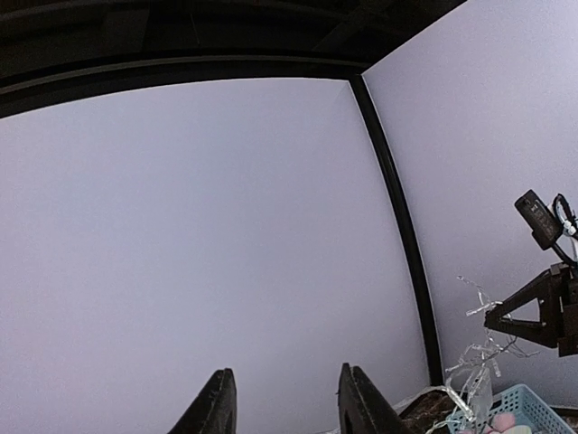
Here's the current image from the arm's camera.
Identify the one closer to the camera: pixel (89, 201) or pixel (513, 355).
pixel (89, 201)
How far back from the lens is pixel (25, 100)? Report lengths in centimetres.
161.7 centimetres
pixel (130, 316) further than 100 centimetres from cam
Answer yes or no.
no
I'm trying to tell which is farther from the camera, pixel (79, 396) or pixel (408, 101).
pixel (408, 101)
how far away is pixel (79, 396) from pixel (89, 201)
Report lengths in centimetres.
34.1 centimetres
